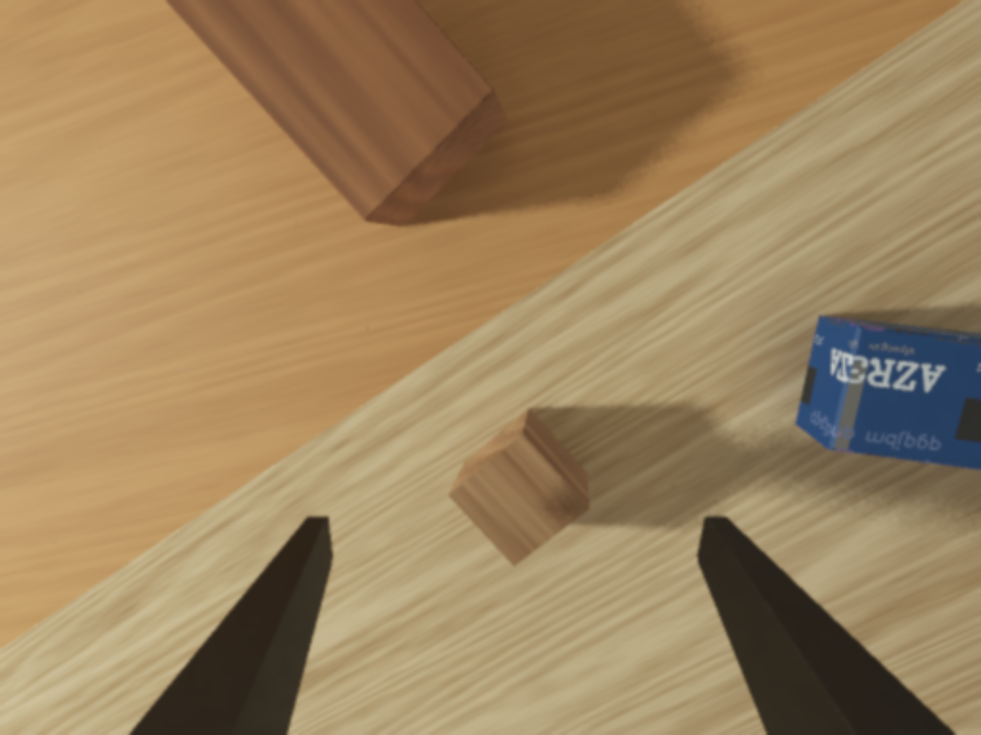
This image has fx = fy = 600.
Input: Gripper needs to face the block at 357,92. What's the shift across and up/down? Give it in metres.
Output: left: 0.035 meters, up: 0.091 meters
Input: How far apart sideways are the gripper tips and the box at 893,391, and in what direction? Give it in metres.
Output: right: 0.090 meters
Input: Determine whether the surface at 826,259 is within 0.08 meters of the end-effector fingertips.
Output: nope
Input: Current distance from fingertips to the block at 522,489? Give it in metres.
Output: 0.022 meters
